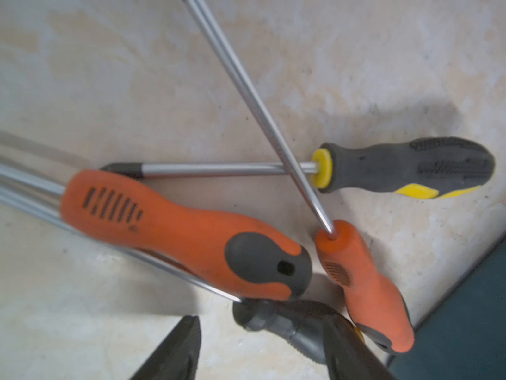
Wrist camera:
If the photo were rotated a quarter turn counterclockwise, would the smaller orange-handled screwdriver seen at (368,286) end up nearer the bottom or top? top
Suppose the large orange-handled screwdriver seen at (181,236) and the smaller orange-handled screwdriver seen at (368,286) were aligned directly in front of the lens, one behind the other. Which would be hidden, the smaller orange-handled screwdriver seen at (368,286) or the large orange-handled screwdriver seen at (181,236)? the smaller orange-handled screwdriver
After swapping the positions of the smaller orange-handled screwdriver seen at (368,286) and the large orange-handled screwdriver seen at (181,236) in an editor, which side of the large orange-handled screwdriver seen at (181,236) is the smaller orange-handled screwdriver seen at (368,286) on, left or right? left
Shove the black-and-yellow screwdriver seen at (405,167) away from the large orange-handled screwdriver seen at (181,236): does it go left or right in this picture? right
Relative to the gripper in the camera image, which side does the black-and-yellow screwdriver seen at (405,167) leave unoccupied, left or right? left
